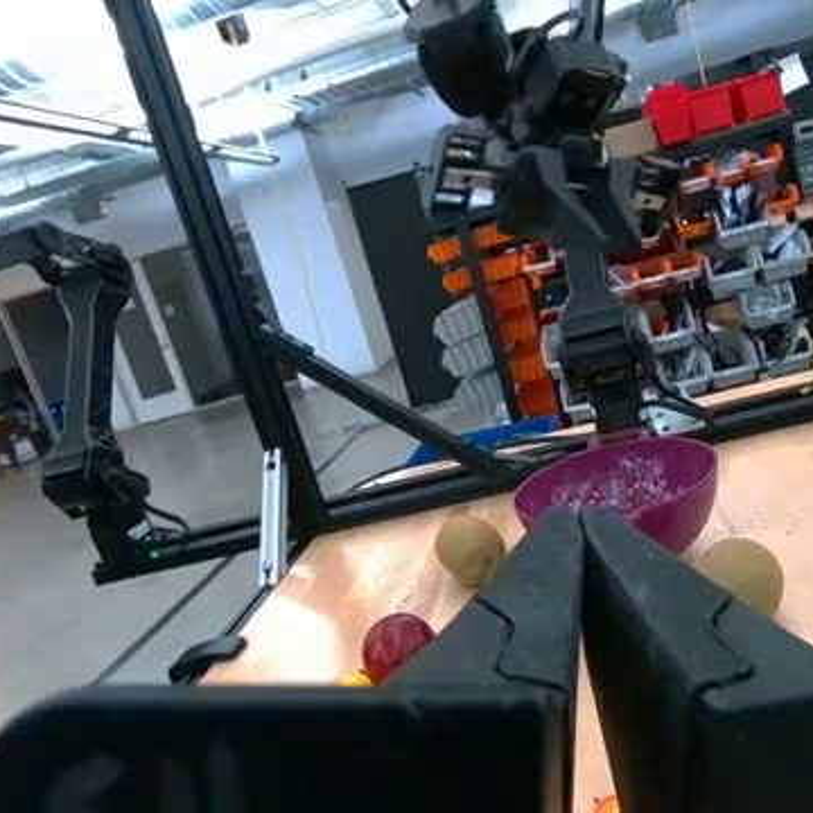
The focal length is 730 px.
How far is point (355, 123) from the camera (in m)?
4.874
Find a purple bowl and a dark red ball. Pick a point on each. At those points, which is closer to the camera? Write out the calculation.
Purple bowl: at (649, 475), depth ≈ 58.6 cm
Dark red ball: at (398, 633), depth ≈ 46.0 cm
Compare the depths: 46.0 < 58.6
Closer: dark red ball
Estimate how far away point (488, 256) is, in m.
2.802
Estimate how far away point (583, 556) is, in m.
0.088
